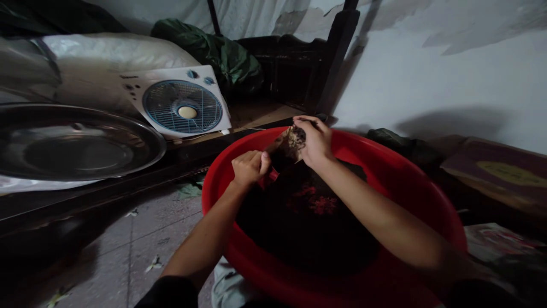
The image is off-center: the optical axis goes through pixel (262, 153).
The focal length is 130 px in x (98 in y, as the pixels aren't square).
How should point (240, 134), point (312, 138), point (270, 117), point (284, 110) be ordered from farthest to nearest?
point (284, 110), point (270, 117), point (240, 134), point (312, 138)

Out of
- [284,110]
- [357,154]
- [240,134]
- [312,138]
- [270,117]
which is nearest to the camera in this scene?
[312,138]

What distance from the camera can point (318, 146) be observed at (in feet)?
0.786

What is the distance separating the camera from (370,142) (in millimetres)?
500

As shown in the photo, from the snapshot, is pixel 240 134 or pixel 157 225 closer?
pixel 240 134

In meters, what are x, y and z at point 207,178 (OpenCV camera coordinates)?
(-0.160, 0.098, 0.391)

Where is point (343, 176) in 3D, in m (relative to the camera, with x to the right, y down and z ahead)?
(0.137, 0.054, 0.230)

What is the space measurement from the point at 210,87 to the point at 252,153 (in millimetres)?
457

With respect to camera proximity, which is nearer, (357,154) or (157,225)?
(357,154)

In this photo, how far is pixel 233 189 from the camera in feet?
0.994

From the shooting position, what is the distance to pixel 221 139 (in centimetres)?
74.0

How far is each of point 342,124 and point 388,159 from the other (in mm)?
774

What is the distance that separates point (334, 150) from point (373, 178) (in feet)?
0.658

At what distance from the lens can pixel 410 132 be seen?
2.706 ft

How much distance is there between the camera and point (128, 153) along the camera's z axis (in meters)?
0.567

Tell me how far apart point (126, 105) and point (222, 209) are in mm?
745

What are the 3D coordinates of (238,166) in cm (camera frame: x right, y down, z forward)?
(-5.4, 3.9, 29.2)

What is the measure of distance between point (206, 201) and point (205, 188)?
4.2cm

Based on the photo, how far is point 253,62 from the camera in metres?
1.011

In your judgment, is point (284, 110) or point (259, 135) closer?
point (259, 135)

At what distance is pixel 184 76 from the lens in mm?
479

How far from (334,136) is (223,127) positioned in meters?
0.530

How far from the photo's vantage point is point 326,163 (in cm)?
24.0
